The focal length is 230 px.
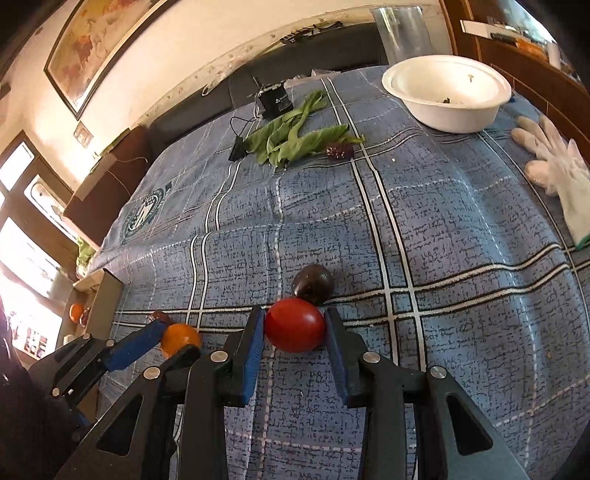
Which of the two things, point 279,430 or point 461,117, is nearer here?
point 279,430

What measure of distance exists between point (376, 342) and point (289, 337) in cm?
4.7

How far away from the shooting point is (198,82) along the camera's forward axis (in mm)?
1114

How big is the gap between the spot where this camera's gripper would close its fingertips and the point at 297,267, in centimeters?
3.7

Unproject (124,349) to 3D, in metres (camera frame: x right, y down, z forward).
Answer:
(-0.113, 0.065, 0.113)

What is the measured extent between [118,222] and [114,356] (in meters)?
0.44

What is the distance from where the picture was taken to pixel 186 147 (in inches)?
19.05

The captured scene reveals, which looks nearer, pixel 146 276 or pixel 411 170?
pixel 411 170

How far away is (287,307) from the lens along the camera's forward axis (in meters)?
0.11

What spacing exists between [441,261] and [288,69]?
1.19 m

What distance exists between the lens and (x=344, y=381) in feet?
0.23

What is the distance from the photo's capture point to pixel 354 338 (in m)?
0.09

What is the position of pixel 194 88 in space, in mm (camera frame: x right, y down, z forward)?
(-669, -1152, 1152)

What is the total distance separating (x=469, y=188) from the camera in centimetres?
12.3

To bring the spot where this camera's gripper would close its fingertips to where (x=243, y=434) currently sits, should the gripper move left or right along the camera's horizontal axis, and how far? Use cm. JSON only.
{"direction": "left", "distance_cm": 3.0}

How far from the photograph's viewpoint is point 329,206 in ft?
0.56

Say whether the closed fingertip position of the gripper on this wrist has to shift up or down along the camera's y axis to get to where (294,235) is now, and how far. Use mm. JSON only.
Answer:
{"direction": "up", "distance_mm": 51}

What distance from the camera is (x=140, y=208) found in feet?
1.28

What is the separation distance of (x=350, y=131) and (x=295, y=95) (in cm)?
22.8

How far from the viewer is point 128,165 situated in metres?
1.26

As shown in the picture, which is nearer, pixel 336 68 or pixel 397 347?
pixel 397 347

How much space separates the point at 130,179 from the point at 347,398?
1.83 meters

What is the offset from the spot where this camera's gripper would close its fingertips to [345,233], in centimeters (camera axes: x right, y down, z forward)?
(3.6, -5.1, 2.3)

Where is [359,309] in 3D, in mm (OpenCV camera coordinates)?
(39, 31, 122)

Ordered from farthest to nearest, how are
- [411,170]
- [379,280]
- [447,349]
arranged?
[411,170] > [379,280] > [447,349]

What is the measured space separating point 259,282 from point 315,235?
5.3 cm

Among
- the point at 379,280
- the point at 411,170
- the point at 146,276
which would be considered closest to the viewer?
the point at 379,280
